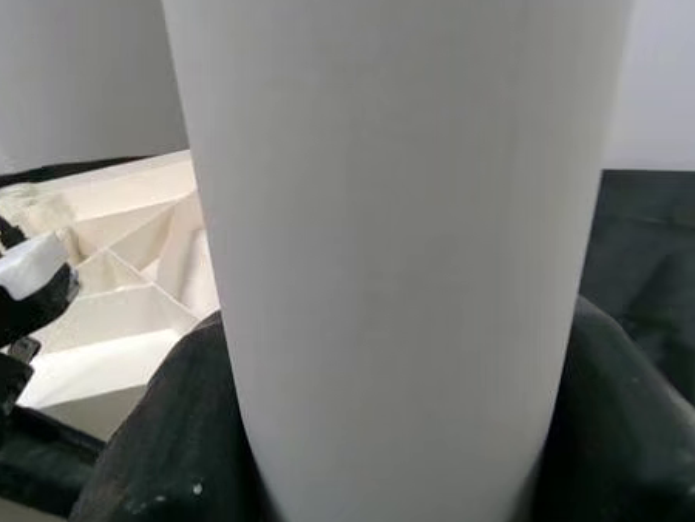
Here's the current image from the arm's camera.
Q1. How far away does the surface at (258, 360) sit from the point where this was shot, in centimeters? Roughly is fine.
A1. Around 6cm.

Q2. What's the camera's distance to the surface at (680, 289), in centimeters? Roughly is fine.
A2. Around 41cm.

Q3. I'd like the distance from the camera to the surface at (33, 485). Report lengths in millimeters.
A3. Around 237mm.

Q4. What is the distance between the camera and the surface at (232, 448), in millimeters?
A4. Around 61mm.

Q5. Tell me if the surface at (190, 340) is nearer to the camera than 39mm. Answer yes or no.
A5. No.

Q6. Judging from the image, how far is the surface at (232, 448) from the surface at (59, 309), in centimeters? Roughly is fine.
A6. Around 20cm.

